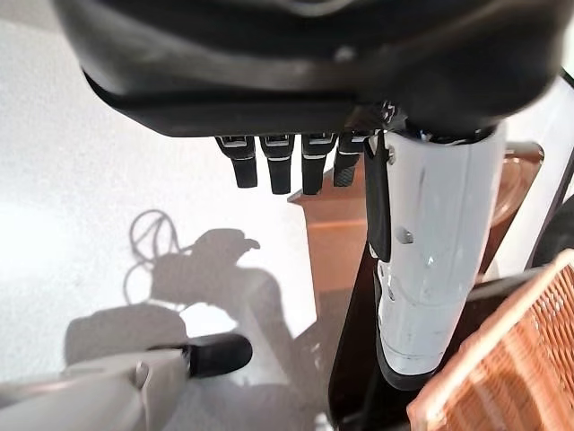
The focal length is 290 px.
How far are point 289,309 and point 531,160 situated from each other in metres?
0.446

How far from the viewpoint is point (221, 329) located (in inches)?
19.07

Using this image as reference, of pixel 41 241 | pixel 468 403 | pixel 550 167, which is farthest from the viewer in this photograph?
pixel 550 167

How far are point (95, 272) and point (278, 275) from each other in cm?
29.5

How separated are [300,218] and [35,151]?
0.465 metres

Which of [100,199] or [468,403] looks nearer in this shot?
[468,403]

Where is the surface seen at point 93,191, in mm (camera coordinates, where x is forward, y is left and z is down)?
(477, 336, -31)

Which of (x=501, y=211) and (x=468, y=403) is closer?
(x=468, y=403)

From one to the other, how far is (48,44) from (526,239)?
47.19 inches

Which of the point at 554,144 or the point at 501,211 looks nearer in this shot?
the point at 501,211

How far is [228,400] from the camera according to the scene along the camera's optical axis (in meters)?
0.457

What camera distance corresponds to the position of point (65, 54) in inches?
20.89

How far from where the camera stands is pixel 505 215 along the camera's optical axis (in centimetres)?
53.5

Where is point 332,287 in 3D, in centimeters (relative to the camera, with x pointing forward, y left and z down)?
(57.9, -7.0, 15.4)

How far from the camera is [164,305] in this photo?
1.526ft

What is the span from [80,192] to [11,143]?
13.0 cm

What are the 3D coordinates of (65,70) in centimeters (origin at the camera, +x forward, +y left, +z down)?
(52.1, 42.1, -25.3)

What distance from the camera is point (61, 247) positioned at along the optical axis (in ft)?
1.443

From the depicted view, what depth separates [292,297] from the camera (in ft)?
1.785

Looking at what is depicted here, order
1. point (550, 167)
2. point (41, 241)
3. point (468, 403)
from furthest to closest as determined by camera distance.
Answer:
point (550, 167)
point (41, 241)
point (468, 403)

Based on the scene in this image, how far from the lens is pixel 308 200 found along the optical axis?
61.9 cm

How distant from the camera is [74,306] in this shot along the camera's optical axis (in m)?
0.424

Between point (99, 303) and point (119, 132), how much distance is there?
0.294m
